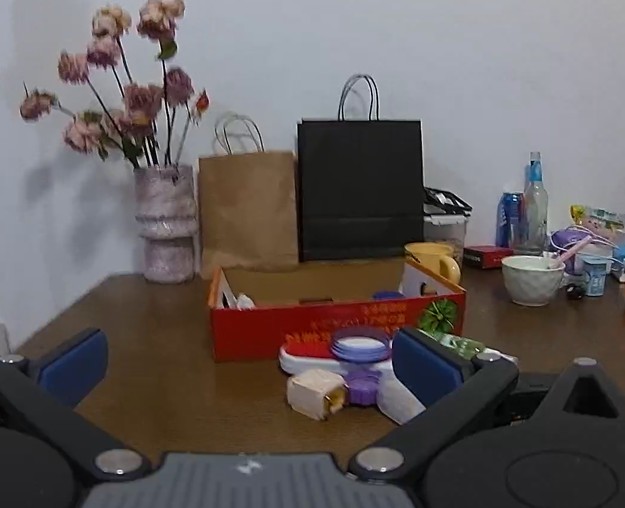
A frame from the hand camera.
Q: Which would the camera see as farther away: the beige charger cube near <315, 393> or the purple lid near <360, 348>?
A: The purple lid.
Q: From the camera, how far is the spot at <599, 282>?
A: Roughly 28.6 inches.
Q: 11 inches — is the open red cardboard box near <313, 327> closer than that to the camera?
A: No.
Q: Depth reading at the spot at <606, 46>?
A: Roughly 39.4 inches.
